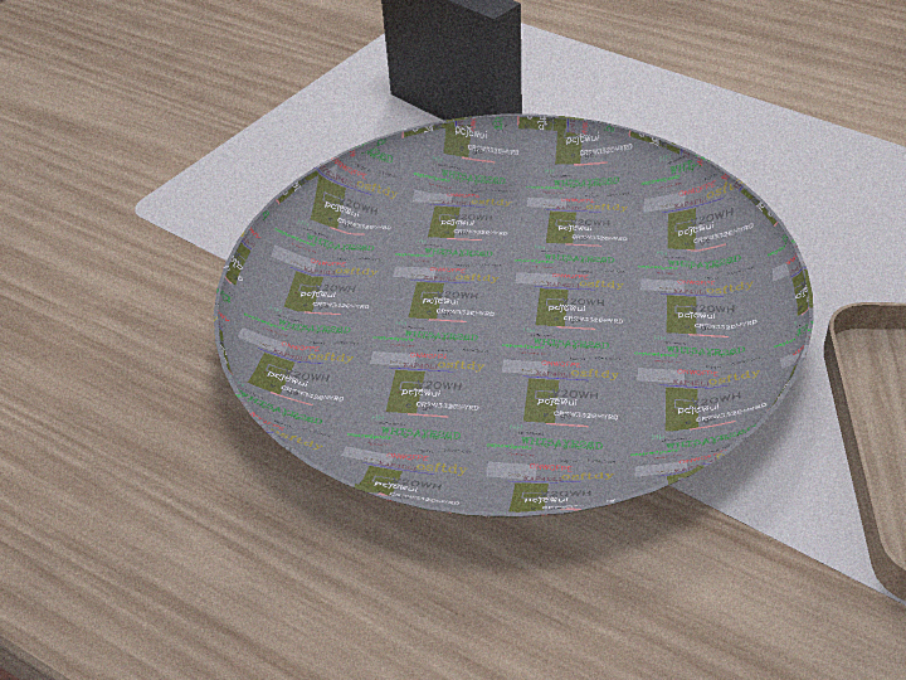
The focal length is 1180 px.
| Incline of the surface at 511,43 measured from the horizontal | 90° |
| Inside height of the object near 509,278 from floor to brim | 1.9 cm |
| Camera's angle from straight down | 46° |
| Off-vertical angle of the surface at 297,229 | 62° |
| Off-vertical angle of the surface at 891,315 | 0° |
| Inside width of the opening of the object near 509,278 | 24.9 cm |
